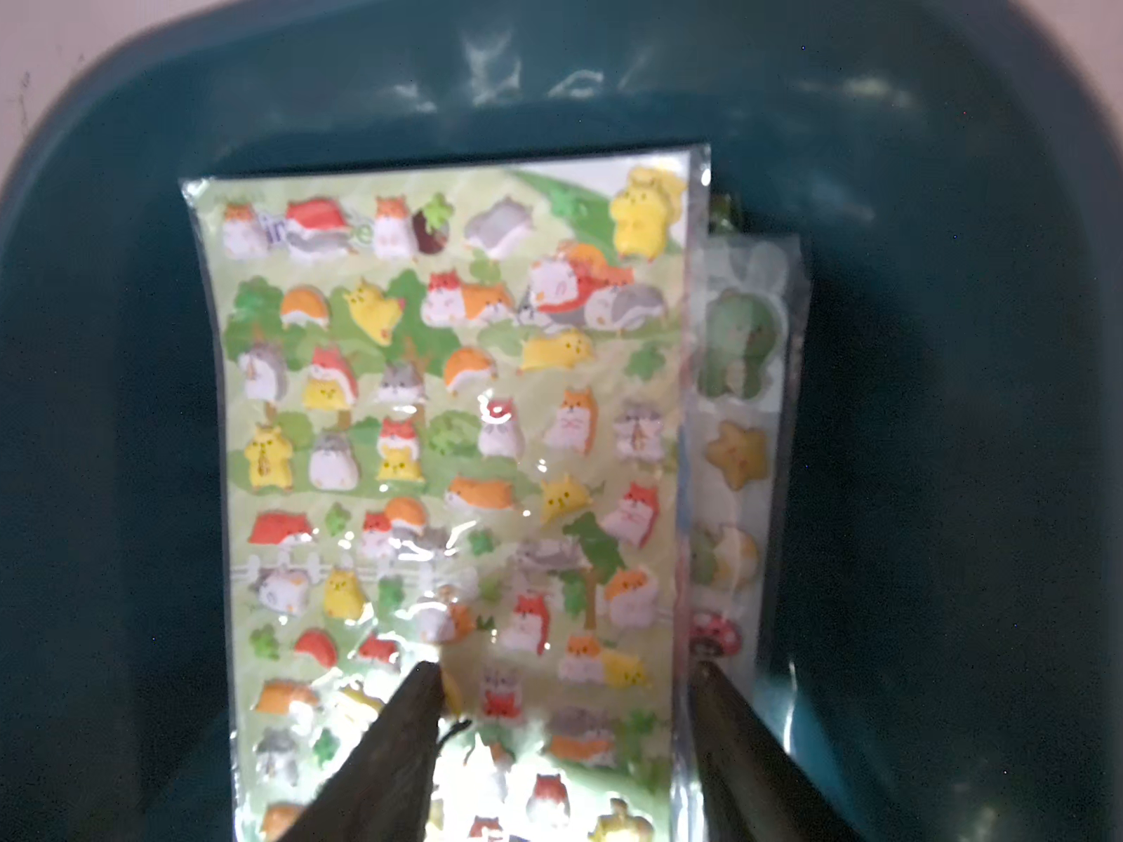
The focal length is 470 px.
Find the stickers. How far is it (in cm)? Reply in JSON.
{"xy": [451, 409], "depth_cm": 9.9}
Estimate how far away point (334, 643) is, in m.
0.108
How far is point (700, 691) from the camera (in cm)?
9.2
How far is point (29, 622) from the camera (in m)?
0.099
